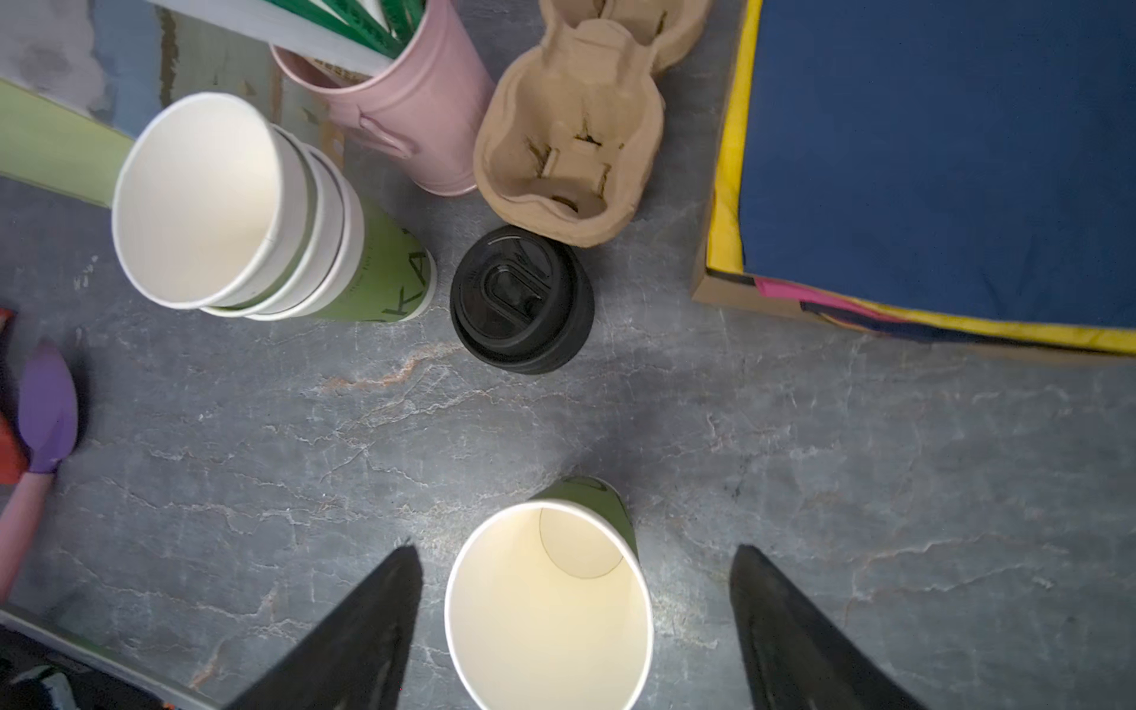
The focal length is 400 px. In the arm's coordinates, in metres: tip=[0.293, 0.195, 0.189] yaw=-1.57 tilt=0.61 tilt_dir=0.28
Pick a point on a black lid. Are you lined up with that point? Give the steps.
Black lid: at (522, 306)
Going straight down, the gripper lands at: (620, 454)
Offset right in the picture ≈ -0.054 m
Offset up in the picture ≈ 0.088 m
Picture right, in the arm's axes = (cos(yaw), sin(yaw)) = (cos(-1.57), sin(-1.57)) = (0.001, -1.000)
Picture up, in the arm's axes = (-sin(yaw), cos(yaw)) = (1.000, 0.001)
Move = offset right × picture right + offset up × picture up = -0.054 × (0.001, -1.000) + 0.088 × (1.000, 0.001) = (0.088, 0.054) m
Target = tip + move = (0.293, 0.195) + (0.088, 0.054) = (0.381, 0.249) m
Distance to move = √(0.088² + 0.054²) = 0.103 m
Lined up (within 0.02 m)? 0.103 ≥ 0.02, so no
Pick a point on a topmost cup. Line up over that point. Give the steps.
Topmost cup: at (210, 190)
Going straight down, the gripper lands at: (620, 454)
Offset right in the picture ≈ -0.184 m
Offset up in the picture ≈ 0.130 m
Picture right, in the arm's axes = (cos(yaw), sin(yaw)) = (cos(-1.57), sin(-1.57)) = (0.001, -1.000)
Picture up, in the arm's axes = (-sin(yaw), cos(yaw)) = (1.000, 0.001)
Move = offset right × picture right + offset up × picture up = -0.184 × (0.001, -1.000) + 0.130 × (1.000, 0.001) = (0.130, 0.184) m
Target = tip + move = (0.293, 0.195) + (0.130, 0.184) = (0.423, 0.379) m
Distance to move = √(0.130² + 0.184²) = 0.225 m
Already lined up (within 0.02 m)? 0.225 ≥ 0.02, so no
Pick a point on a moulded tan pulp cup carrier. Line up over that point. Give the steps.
Moulded tan pulp cup carrier: at (570, 136)
Going straight down, the gripper lands at: (620, 454)
Offset right in the picture ≈ -0.030 m
Offset up in the picture ≈ 0.204 m
Picture right, in the arm's axes = (cos(yaw), sin(yaw)) = (cos(-1.57), sin(-1.57)) = (0.001, -1.000)
Picture up, in the arm's axes = (-sin(yaw), cos(yaw)) = (1.000, 0.001)
Move = offset right × picture right + offset up × picture up = -0.030 × (0.001, -1.000) + 0.204 × (1.000, 0.001) = (0.204, 0.030) m
Target = tip + move = (0.293, 0.195) + (0.204, 0.030) = (0.497, 0.225) m
Distance to move = √(0.204² + 0.030²) = 0.206 m
Already lined up (within 0.02 m)? 0.206 ≥ 0.02, so no
